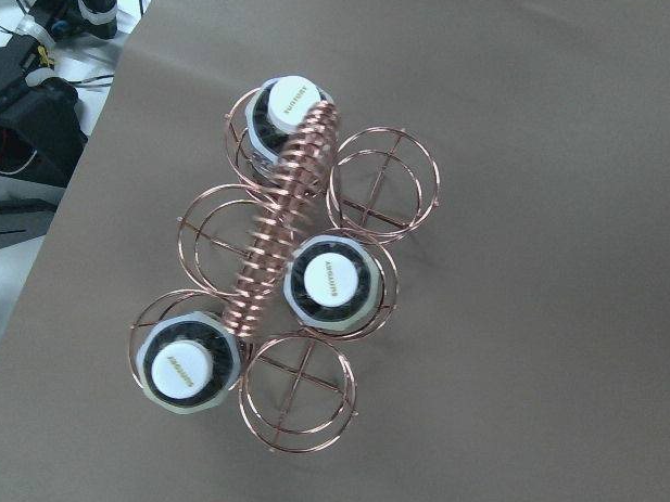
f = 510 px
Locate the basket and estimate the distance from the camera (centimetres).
(283,224), 34.4 centimetres
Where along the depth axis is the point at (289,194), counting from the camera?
roughly 34.3 centimetres
